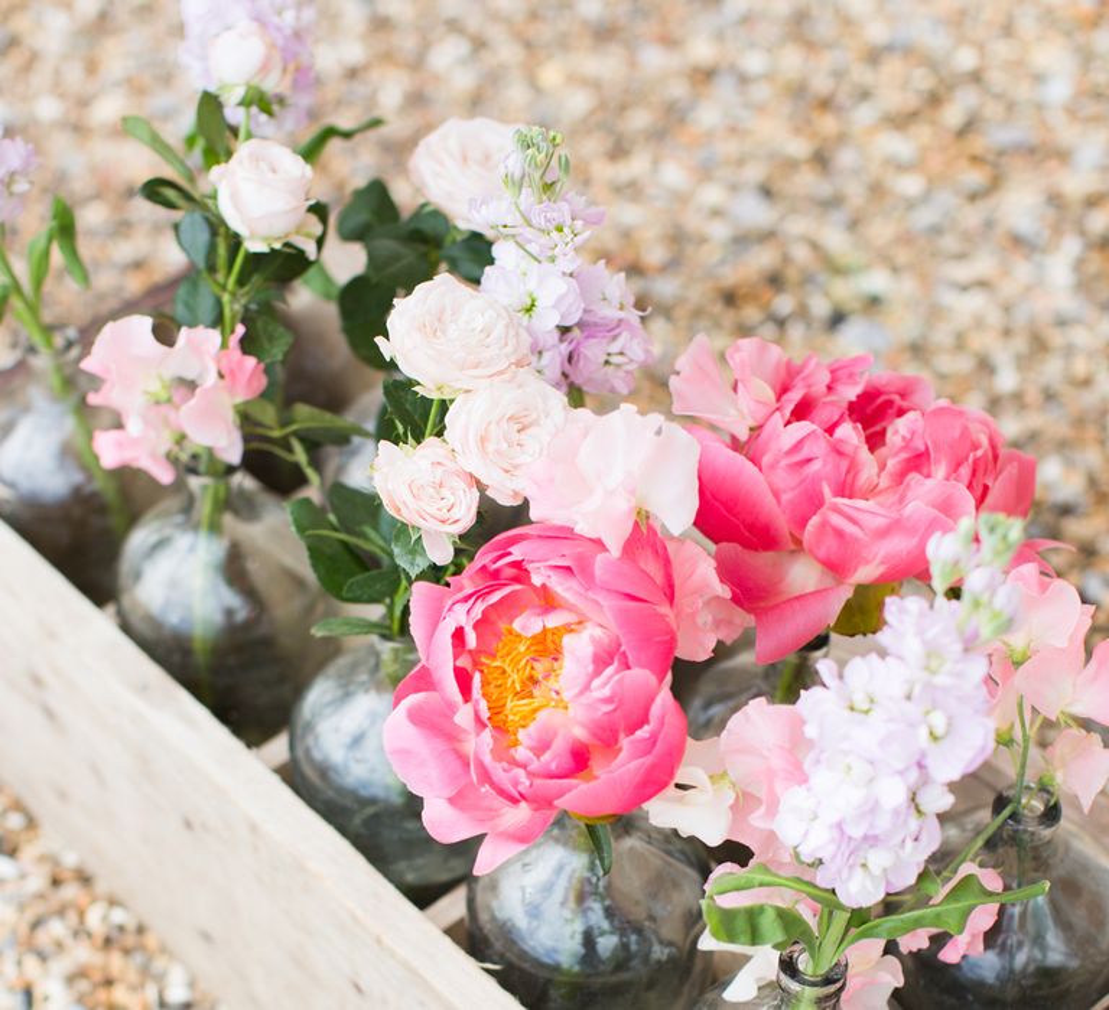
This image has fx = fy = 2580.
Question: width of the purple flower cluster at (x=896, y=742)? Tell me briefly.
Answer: Approximately 5.2 centimetres.

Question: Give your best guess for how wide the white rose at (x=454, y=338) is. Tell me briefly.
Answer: Around 4.9 centimetres across.

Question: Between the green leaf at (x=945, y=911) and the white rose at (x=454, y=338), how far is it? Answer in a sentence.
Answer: It's about 25.0 centimetres.

